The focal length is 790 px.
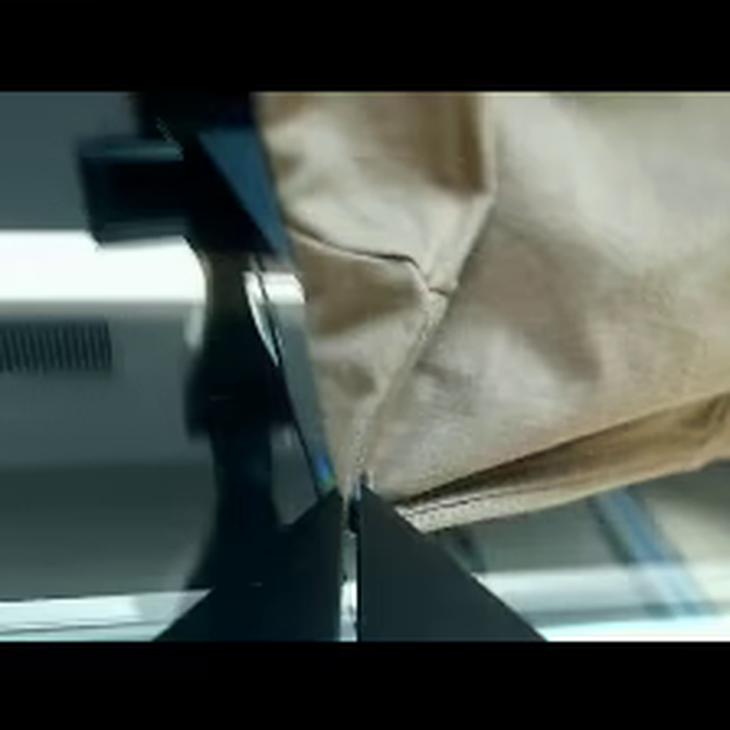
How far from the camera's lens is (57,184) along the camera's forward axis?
18.2 centimetres

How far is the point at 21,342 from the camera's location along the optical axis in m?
0.199

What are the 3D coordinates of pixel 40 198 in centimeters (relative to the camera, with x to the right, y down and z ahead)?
(-7.6, -3.9, 18.2)

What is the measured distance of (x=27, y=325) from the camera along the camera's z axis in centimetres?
19.7

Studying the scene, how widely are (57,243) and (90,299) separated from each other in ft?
0.052

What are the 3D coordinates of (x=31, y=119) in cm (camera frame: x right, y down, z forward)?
(-7.4, -5.5, 17.4)

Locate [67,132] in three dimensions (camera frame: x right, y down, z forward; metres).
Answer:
(-0.067, -0.053, 0.177)

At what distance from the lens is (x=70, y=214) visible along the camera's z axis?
0.185m

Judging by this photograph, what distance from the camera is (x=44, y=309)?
19.6 centimetres

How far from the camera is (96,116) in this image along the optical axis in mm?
176

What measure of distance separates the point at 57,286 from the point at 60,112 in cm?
4.2

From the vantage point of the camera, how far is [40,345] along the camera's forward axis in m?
0.200

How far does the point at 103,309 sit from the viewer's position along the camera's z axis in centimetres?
19.8

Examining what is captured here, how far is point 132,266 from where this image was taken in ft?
0.633
